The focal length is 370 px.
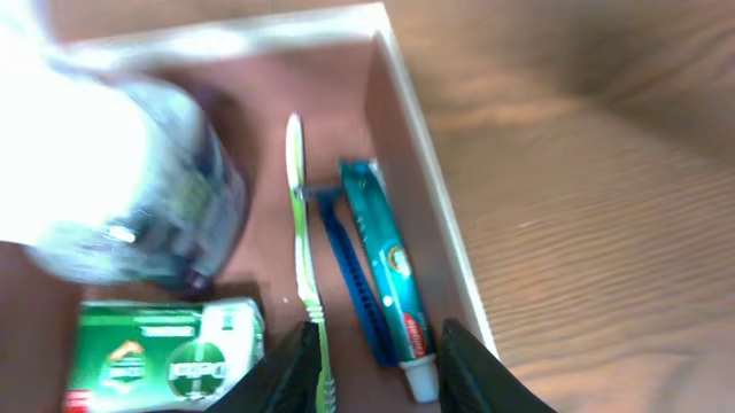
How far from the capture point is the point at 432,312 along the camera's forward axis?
198 mm

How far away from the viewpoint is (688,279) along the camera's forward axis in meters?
0.252

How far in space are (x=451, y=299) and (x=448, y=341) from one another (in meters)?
0.080

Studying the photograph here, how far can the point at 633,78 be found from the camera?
0.293 m

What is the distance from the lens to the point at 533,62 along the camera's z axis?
288mm

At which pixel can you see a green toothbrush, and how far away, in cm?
(301,231), 23.1 cm

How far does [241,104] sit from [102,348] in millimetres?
144

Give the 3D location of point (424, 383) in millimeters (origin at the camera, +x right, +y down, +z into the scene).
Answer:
(29, 96, 203)

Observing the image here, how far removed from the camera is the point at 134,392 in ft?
0.565

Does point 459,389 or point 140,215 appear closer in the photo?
point 459,389

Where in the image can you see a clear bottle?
[116, 185]

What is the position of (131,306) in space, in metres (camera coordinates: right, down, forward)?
(-0.119, 0.049, 0.184)

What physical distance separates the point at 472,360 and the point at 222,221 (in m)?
0.150

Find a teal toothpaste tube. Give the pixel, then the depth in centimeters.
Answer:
[391, 275], 21.1 centimeters

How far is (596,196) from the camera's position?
262 mm

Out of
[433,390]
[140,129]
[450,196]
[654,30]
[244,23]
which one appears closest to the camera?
[140,129]

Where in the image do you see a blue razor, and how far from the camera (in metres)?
[346,270], 0.225 metres

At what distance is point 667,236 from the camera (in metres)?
0.259

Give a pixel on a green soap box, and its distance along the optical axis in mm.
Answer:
[162,356], 177 mm

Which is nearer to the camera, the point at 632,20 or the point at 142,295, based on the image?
the point at 142,295

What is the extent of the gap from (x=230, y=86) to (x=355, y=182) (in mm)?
88

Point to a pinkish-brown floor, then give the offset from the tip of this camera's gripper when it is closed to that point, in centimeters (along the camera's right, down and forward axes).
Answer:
[258,138], offset (-7.3, -8.0, 15.2)

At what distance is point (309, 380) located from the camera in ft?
0.275
